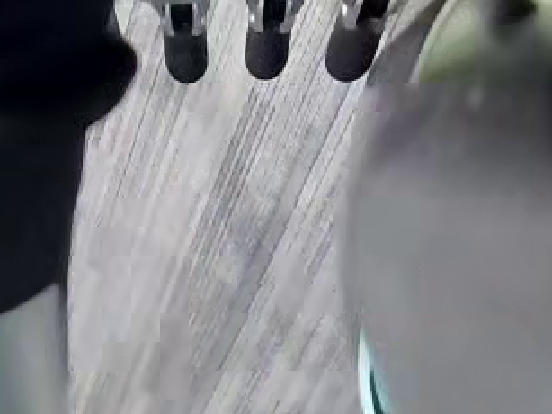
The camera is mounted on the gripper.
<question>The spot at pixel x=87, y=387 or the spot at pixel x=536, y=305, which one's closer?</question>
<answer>the spot at pixel x=536, y=305</answer>
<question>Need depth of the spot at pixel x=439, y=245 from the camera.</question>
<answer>0.127 metres</answer>
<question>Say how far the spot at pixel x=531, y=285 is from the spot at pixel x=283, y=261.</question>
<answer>0.565 metres</answer>
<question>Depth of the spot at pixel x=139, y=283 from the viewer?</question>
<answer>0.717 metres</answer>
